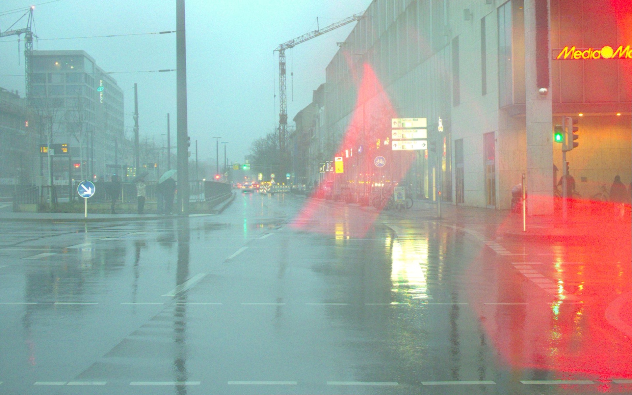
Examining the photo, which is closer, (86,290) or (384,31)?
(86,290)

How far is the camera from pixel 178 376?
27.7 ft

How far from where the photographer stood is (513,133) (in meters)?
50.9

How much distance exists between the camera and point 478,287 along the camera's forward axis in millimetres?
56500

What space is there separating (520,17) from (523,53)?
1.53 metres

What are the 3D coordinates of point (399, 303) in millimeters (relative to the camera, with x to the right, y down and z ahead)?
(4301, 5505, 56697)

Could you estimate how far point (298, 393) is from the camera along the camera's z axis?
25.4ft

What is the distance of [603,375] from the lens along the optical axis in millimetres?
8750

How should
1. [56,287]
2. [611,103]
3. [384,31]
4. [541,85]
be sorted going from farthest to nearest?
[384,31], [611,103], [541,85], [56,287]

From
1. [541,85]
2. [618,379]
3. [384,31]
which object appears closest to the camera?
[618,379]

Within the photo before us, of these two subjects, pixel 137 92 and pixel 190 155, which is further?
pixel 190 155

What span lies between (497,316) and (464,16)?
16.4 metres

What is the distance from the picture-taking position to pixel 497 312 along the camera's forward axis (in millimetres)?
56008

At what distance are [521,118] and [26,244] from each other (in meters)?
23.3

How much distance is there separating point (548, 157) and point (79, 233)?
61.3 feet

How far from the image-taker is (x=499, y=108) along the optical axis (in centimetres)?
5264

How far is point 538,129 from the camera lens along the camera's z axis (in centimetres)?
4559

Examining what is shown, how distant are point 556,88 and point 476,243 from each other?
13351 millimetres

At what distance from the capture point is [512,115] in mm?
50859

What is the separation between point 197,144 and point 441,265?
54.8 ft

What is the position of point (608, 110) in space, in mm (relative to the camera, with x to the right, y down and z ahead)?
(12690, -3542, 48615)

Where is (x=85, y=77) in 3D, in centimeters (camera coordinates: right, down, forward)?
(-793, -401, 3918)

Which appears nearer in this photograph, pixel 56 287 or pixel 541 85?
pixel 56 287
